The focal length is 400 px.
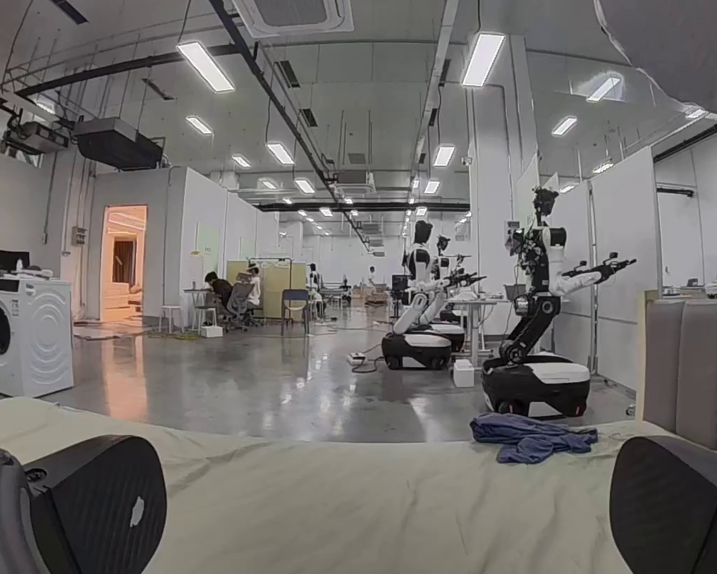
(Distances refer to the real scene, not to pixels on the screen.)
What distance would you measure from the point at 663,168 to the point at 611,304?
7.796 meters

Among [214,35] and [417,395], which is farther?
[214,35]

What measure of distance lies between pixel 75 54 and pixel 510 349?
886.0cm

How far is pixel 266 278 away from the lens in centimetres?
730.2

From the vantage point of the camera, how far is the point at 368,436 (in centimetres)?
234.7

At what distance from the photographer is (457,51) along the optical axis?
6283 millimetres

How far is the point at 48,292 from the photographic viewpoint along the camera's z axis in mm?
2415

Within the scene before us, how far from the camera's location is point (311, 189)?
27.834ft

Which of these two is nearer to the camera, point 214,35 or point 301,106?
point 214,35

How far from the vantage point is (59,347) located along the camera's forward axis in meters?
2.523

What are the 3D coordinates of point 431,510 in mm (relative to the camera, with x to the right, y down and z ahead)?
(125, 406, 650)

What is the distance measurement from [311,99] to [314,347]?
527.2 cm

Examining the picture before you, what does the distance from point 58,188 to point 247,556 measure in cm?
870.5

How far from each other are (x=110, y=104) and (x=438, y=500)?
899.7cm

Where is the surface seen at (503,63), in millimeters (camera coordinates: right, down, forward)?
(2547, -3959, 6087)

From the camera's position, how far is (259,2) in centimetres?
290.1

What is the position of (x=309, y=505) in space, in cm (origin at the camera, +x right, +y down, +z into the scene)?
(-9.4, 40.4, 67.2)

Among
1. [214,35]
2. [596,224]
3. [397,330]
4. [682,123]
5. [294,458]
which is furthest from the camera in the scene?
[682,123]

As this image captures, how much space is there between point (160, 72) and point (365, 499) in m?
8.401

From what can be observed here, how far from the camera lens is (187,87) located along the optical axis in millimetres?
6914

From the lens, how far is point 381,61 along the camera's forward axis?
6.785 meters

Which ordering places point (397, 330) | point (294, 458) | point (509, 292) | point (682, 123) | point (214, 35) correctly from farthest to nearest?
point (682, 123)
point (214, 35)
point (397, 330)
point (509, 292)
point (294, 458)

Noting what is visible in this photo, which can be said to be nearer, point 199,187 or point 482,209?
point 482,209
